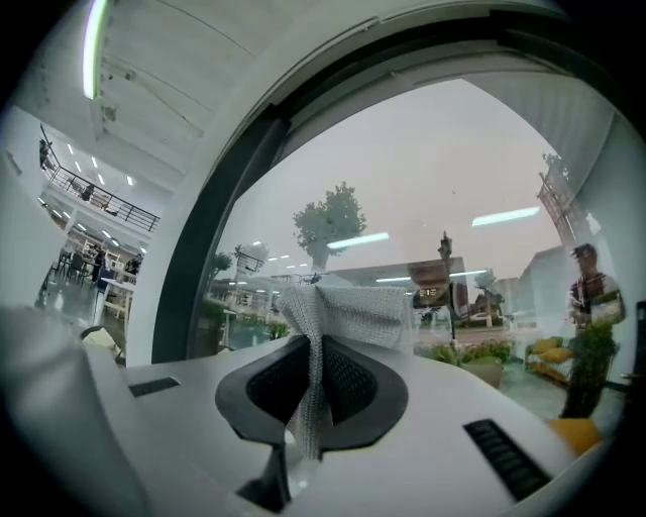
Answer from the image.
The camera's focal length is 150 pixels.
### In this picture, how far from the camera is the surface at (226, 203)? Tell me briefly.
The camera is separated from the surface at (226, 203) by 22.6 in.

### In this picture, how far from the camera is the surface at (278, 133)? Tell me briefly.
The camera is separated from the surface at (278, 133) by 33.1 in.

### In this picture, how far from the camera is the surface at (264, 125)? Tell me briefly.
The camera is separated from the surface at (264, 125) by 29.9 in.

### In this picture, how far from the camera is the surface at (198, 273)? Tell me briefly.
The camera is separated from the surface at (198, 273) by 18.2 in.

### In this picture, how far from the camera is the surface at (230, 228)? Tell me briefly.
The camera is separated from the surface at (230, 228) by 22.1 in.

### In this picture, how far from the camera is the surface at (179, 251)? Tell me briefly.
The camera is separated from the surface at (179, 251) by 16.3 in.

